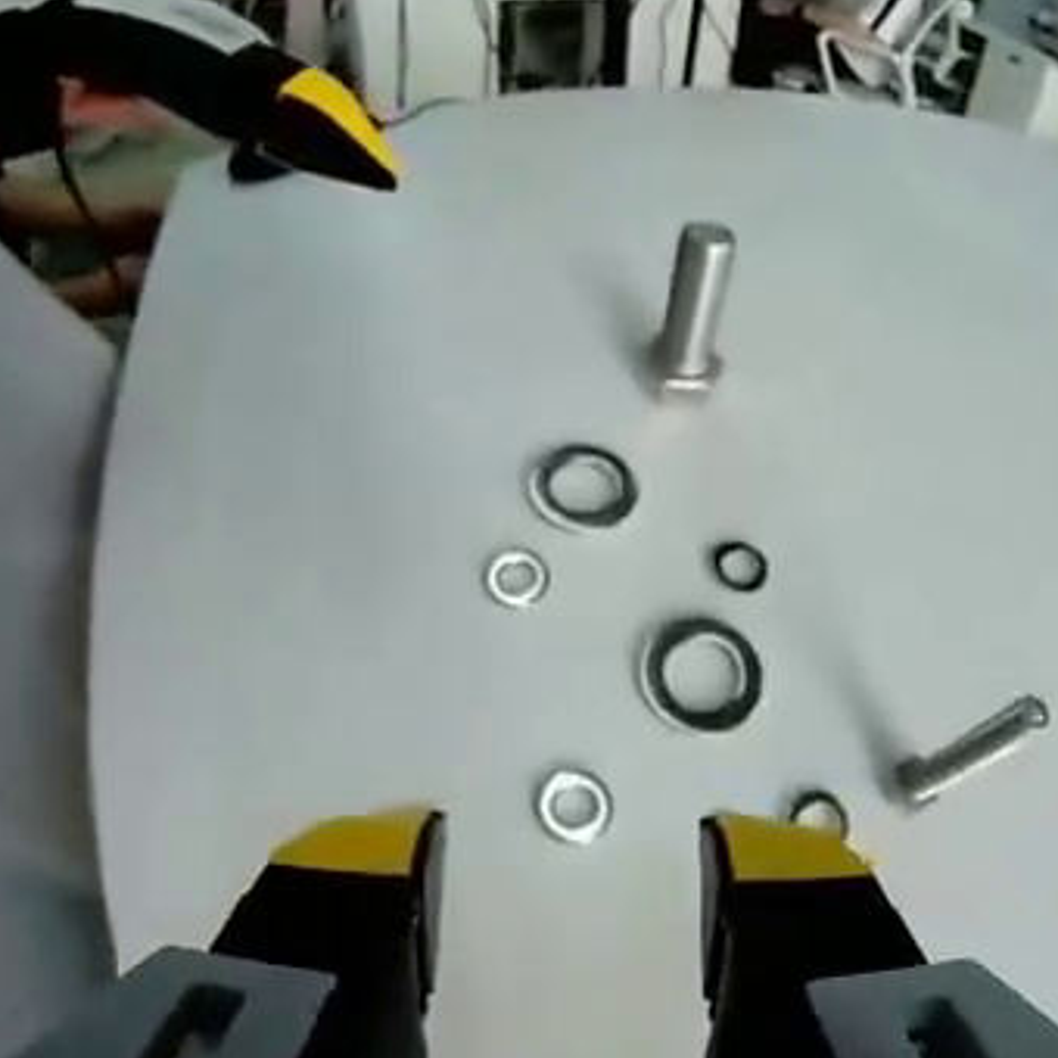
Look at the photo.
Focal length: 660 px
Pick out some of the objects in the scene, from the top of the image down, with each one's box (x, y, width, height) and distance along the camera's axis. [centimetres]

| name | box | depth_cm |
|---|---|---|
| silver metal bolt | [647, 224, 87, 171] | 22.4 |
| black rubber ring | [641, 616, 121, 118] | 18.0 |
| silver metal bolt | [896, 694, 156, 112] | 14.1 |
| metal washer | [784, 787, 66, 53] | 15.1 |

